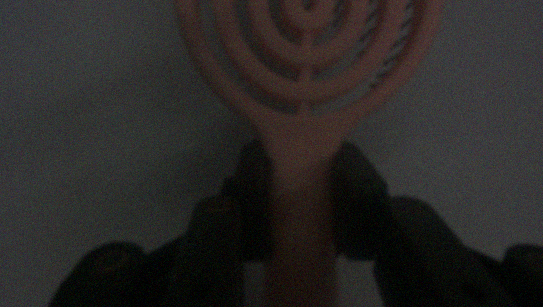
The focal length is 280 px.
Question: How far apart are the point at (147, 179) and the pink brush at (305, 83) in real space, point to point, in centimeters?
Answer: ~9.6 cm.

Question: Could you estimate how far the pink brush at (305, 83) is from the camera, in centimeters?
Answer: ~7.1 cm.

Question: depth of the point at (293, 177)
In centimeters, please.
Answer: ~7.9 cm.

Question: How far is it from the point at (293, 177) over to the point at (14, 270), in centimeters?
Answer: ~14.0 cm.

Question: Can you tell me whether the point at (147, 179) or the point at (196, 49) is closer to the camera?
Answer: The point at (196, 49).

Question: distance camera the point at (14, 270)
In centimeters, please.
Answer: ~12.6 cm.

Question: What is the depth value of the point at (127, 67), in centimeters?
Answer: ~13.5 cm.

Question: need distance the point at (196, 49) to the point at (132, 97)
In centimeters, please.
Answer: ~8.3 cm.

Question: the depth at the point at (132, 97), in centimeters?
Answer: ~13.4 cm.

